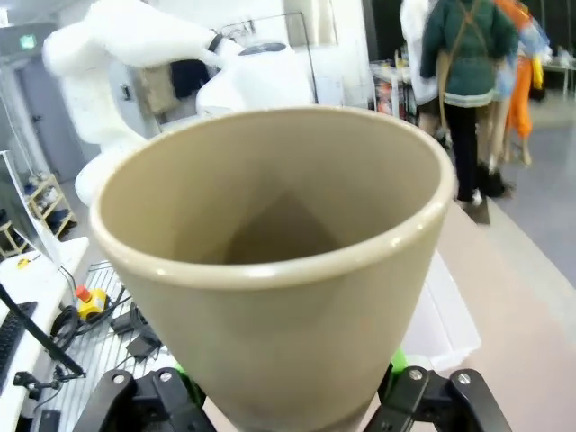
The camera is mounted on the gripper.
Work out how far the surface at (x=170, y=114) is from the camera's viewpoint. (Unit: meters) Number only. Answer: 3.68
distance camera the surface at (x=547, y=132)
(Unit: meters) Number only. Answer: 2.77
farther from camera: the surface at (x=400, y=116) or the surface at (x=455, y=341)? Answer: surface at (x=400, y=116)
Is the surface at (x=357, y=45) at less than 1.7 m from the camera? Write 1 for yes and 0 for no. Answer: 0
Please tell me the depth of the surface at (x=110, y=287) as seen from the camera. (Unit: meters) Number only. Answer: 0.88
Estimate the distance between the camera and the surface at (x=94, y=84). (Unit: meters) Number only. Answer: 0.57
Say how far the surface at (x=455, y=341) is from the surface at (x=170, y=114). (Unit: meters) Number only. Answer: 4.00
